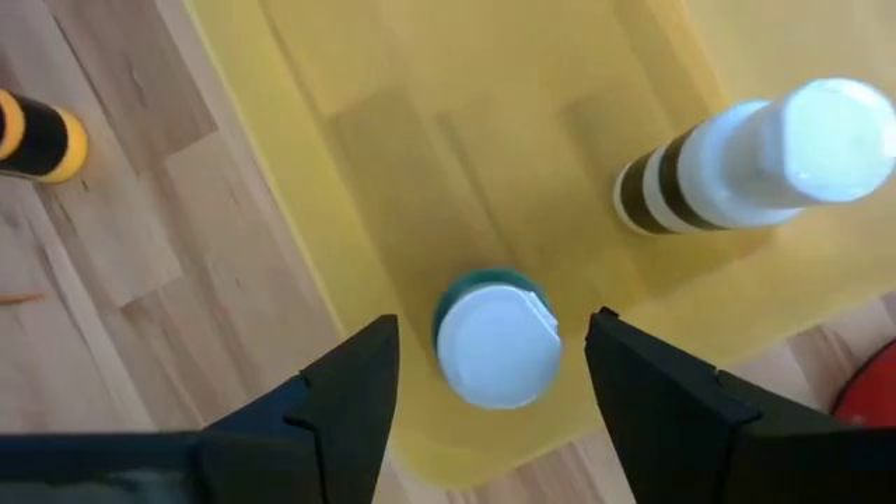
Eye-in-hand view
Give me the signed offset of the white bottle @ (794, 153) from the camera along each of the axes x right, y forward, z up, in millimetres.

[72, 96, 21]

